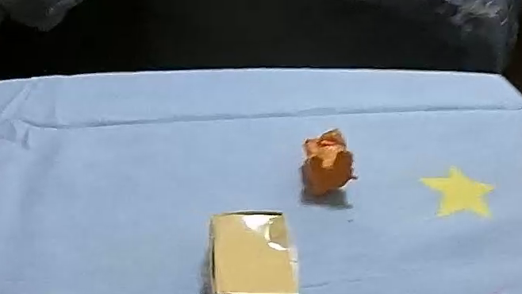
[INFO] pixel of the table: x=95, y=174
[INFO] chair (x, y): No chair in this image.
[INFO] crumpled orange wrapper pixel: x=329, y=162
